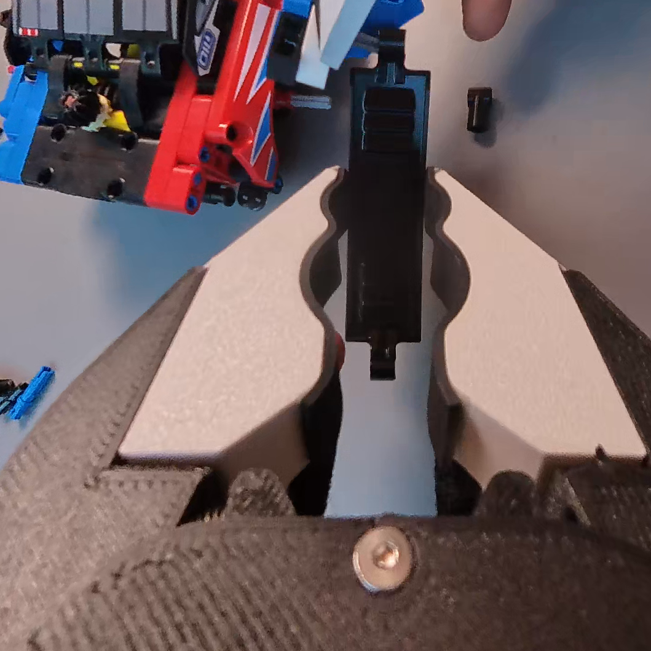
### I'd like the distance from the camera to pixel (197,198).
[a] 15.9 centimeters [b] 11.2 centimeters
a

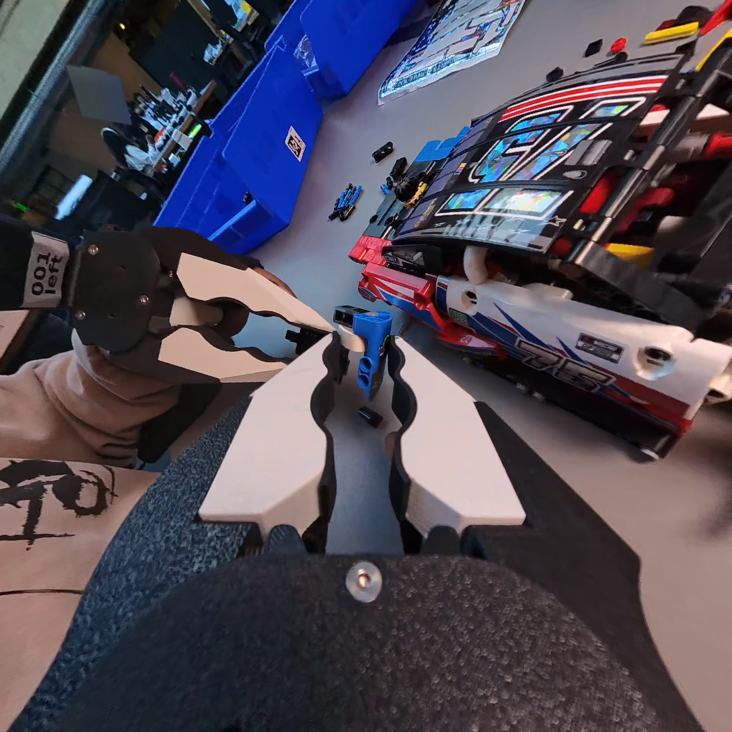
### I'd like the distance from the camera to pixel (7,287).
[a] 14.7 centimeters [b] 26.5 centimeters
a

